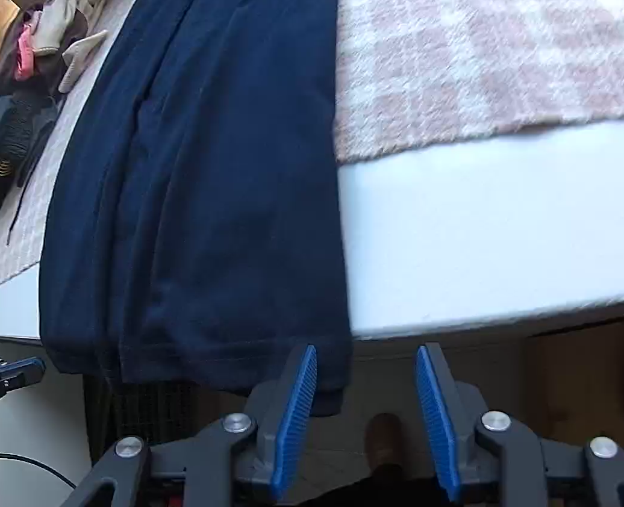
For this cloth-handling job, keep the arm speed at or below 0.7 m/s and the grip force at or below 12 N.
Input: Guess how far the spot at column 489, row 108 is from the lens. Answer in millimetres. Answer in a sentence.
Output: It's 107 millimeters away.
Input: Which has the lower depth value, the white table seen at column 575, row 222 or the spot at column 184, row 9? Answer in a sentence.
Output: The closer one is the white table seen at column 575, row 222.
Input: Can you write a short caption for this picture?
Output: A gripper with blue-padded jaws reaches toward navy fabric hanging over the edge of a white table.
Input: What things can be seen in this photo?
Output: A dark navy garment, a pink and white checked cloth, a white table, a pile of mixed items, a gripper with blue pads, and a brown shoe on the floor.
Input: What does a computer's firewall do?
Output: It filters network traffic to block unwanted connections.
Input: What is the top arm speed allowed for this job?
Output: The top arm speed allowed is 0.7 m/s.
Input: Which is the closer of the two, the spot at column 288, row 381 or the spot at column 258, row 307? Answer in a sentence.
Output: The spot at column 288, row 381 is closer.
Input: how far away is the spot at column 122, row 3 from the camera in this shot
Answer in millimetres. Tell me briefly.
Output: Around 391 millimeters.
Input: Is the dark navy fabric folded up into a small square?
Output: No, it is laid out long and hangs over the edge of the table.
